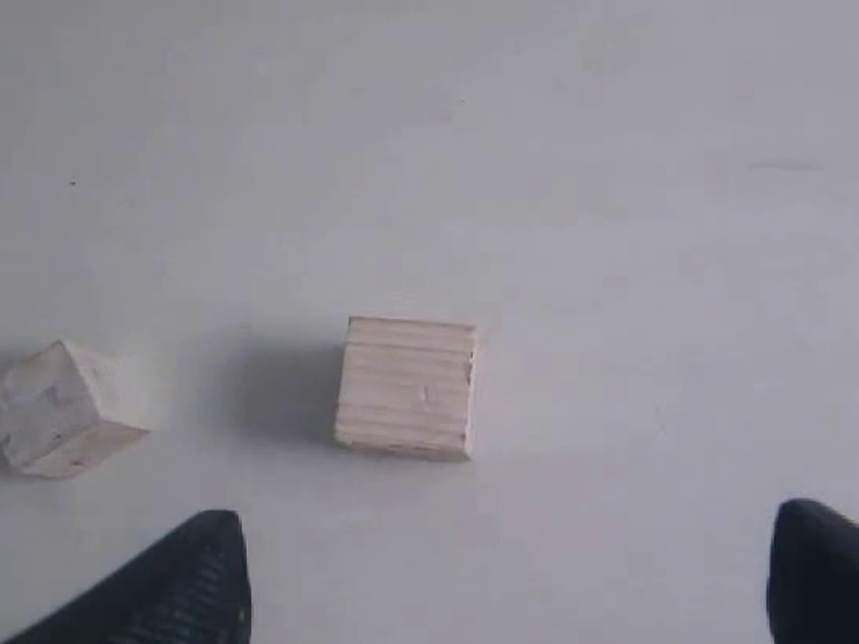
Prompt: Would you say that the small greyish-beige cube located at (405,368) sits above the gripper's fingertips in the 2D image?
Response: yes

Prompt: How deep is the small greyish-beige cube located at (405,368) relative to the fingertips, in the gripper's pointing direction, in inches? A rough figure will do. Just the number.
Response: 7

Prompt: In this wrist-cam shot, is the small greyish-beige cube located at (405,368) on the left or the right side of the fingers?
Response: left

